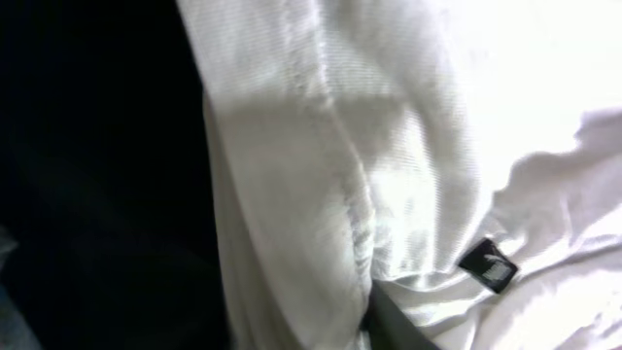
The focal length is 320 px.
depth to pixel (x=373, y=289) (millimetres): 79
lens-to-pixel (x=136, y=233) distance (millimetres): 92
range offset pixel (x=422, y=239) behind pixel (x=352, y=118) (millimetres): 26
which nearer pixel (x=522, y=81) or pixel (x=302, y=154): pixel (x=302, y=154)
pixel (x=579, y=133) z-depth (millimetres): 152
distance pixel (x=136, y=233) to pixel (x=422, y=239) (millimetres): 94
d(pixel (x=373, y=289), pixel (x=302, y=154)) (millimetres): 38
